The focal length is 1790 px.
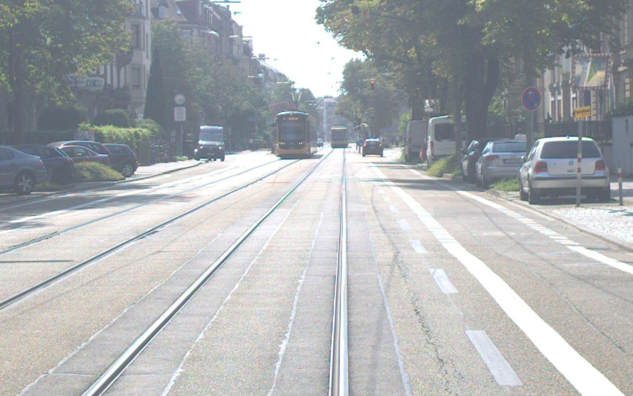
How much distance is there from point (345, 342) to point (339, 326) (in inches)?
41.9

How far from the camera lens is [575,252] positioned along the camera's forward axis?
77.4 ft

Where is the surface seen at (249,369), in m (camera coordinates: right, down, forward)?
(-0.45, 1.13, 11.89)

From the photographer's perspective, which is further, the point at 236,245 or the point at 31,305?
the point at 236,245

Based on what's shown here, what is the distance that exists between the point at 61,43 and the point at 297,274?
49.9 metres

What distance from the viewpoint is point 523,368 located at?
11502 millimetres

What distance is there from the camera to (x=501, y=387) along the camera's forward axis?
36.0 ft

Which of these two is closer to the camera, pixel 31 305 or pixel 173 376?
pixel 173 376

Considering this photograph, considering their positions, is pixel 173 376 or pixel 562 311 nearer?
pixel 173 376

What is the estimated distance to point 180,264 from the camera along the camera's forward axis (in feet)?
68.2

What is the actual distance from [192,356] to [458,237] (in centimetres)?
1380

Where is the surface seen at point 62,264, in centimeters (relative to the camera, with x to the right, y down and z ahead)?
(-300, 77, 2113)

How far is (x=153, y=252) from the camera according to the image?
2297 cm

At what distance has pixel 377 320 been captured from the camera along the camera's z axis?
14.8m

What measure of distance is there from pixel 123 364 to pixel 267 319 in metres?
2.75

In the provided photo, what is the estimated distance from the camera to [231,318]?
48.7 ft

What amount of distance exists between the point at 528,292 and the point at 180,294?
3.33 metres

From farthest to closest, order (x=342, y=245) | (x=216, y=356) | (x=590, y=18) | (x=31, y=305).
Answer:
1. (x=590, y=18)
2. (x=342, y=245)
3. (x=31, y=305)
4. (x=216, y=356)

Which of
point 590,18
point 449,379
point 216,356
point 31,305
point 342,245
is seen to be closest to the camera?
point 449,379

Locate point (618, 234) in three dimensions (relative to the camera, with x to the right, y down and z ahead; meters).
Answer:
(4.67, 0.57, 27.62)

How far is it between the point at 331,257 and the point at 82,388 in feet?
35.2

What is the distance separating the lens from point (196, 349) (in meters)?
12.9

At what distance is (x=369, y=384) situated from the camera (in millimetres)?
11083
